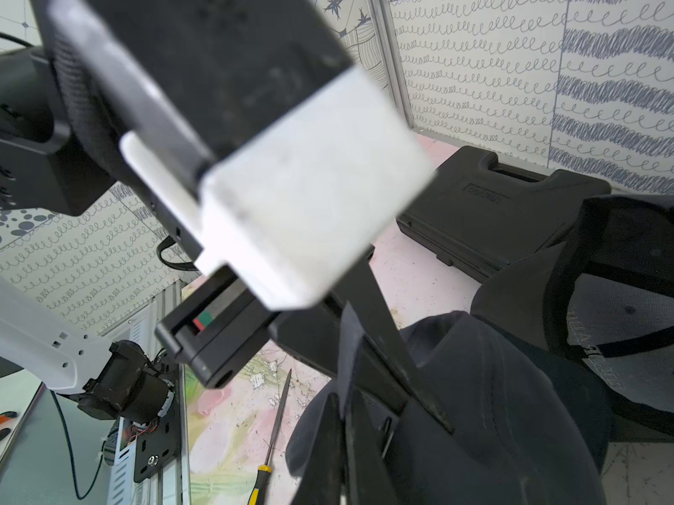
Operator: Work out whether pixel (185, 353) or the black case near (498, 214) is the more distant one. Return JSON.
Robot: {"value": "black case near (498, 214)"}
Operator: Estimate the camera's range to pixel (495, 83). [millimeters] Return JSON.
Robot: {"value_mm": 507}
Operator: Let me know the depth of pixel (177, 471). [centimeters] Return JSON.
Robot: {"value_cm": 41.0}
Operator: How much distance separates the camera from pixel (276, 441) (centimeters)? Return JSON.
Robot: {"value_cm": 38.2}
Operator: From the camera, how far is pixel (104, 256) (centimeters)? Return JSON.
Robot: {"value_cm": 62.9}
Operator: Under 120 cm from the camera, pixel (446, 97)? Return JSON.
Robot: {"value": true}
